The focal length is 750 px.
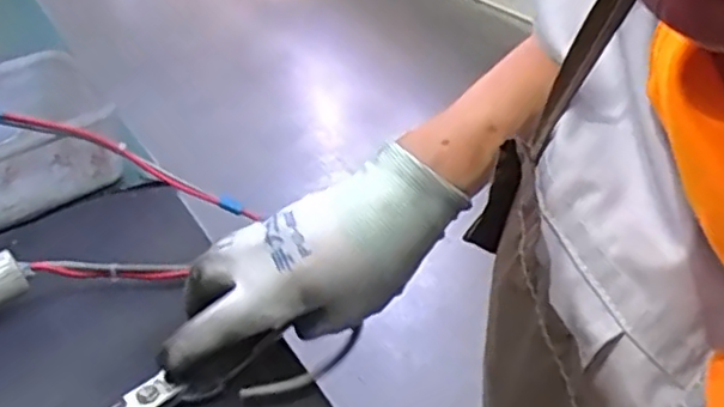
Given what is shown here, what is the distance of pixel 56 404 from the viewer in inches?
16.74

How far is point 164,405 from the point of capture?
0.399 metres

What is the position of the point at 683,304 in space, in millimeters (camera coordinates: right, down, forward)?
(80, 25, 188)

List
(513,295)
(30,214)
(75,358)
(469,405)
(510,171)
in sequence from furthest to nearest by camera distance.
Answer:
(469,405) → (30,214) → (75,358) → (510,171) → (513,295)

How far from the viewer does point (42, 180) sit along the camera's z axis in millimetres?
555

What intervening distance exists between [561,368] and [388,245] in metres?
0.204

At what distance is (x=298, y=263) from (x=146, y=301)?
0.145m

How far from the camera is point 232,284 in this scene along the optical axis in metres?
0.398

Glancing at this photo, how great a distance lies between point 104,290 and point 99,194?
119mm

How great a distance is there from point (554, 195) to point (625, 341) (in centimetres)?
4.8

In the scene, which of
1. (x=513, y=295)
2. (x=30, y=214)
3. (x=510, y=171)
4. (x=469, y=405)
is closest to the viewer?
(x=513, y=295)

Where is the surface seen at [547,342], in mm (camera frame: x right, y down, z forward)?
(47, 35, 192)

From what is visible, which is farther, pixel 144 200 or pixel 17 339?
pixel 144 200

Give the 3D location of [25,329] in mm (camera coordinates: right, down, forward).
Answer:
(-211, 79, 473)

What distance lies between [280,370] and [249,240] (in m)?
0.073

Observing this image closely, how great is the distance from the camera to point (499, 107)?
1.323 feet

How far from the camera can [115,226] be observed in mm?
561

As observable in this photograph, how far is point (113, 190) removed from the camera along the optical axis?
589mm

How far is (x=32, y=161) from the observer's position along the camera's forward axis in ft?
1.781

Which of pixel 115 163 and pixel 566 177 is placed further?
pixel 115 163

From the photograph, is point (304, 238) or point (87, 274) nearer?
point (304, 238)

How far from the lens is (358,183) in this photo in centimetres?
40.7

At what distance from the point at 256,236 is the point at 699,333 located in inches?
10.28
